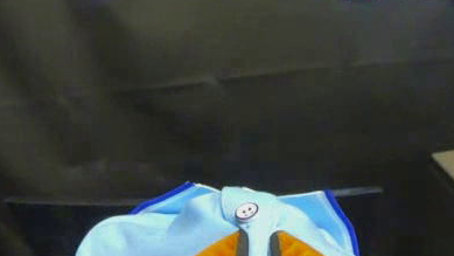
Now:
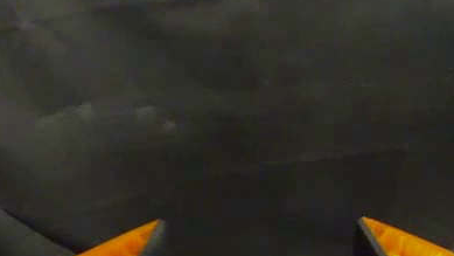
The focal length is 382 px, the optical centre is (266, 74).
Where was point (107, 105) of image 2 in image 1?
[117, 161]
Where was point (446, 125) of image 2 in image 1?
[376, 173]
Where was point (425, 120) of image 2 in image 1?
[357, 170]
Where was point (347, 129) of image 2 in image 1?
[295, 178]
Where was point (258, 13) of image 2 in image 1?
[224, 95]
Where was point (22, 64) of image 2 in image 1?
[55, 128]
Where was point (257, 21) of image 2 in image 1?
[223, 100]
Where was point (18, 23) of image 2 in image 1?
[54, 98]
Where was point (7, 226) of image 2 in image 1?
out of view
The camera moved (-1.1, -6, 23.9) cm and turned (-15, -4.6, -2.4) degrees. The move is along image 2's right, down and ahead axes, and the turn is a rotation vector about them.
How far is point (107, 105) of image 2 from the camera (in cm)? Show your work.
In image 1: (117, 161)
Lens distortion: too large to triangulate
Estimated depth: about 55.8 cm
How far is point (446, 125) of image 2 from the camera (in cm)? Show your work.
In image 1: (376, 173)
Lens distortion: too large to triangulate
Estimated depth: about 69.4 cm
